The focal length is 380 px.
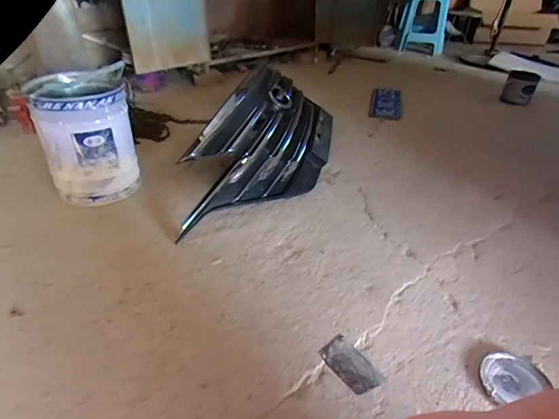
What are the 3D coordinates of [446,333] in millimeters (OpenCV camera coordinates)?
(376, 280, 854)

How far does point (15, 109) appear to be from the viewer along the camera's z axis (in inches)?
63.04

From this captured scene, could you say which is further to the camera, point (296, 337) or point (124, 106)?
point (124, 106)

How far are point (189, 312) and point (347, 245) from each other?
0.480 metres

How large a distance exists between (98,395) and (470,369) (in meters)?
0.739

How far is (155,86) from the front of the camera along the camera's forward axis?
78.38 inches

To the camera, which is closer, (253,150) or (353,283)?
(353,283)

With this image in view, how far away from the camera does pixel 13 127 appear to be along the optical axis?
1.610 m

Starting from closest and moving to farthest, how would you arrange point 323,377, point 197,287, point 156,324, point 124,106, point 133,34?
1. point 323,377
2. point 156,324
3. point 197,287
4. point 124,106
5. point 133,34

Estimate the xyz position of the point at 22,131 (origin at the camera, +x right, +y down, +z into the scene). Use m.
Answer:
(-1.057, -0.320, 1.555)

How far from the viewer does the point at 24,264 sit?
3.274 feet

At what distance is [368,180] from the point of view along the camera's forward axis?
1.632 metres

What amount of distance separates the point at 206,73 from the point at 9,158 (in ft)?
4.184

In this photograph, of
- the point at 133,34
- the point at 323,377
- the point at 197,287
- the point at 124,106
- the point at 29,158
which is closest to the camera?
the point at 323,377

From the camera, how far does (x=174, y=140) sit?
164.7 cm

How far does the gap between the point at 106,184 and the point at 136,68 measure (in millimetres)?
1020

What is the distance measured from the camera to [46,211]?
1.123 meters

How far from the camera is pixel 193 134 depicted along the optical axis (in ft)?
5.491

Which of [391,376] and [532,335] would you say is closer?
[391,376]

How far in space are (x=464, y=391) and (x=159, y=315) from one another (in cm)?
65.5

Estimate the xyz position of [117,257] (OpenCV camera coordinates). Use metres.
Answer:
(-0.439, 0.129, 1.021)

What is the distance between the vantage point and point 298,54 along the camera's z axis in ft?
8.021

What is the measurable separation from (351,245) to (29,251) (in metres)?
0.890
